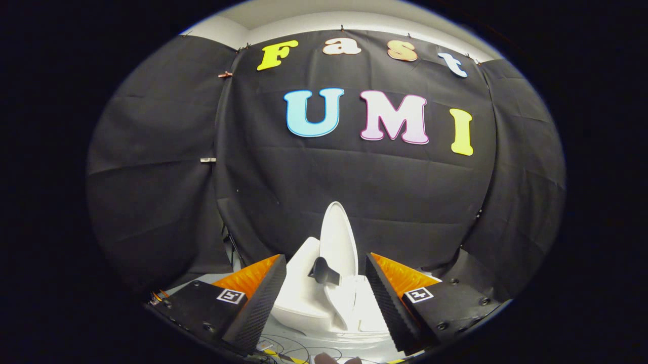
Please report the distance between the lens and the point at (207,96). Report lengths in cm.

66 cm

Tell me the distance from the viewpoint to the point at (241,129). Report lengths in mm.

888 mm

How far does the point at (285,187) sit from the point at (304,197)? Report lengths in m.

0.13 m

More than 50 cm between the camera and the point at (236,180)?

Yes

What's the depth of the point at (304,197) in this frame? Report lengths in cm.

94 cm

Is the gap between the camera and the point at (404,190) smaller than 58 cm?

No

